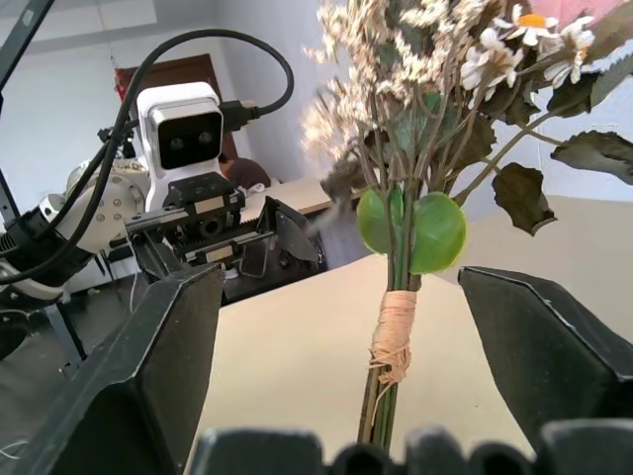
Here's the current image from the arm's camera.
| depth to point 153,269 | 0.208 m |
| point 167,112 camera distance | 0.231 m |
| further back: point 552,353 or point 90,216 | Point 90,216 |
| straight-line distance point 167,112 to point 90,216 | 0.104 m |
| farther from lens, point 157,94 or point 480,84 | Point 157,94 |
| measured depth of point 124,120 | 0.263 m |
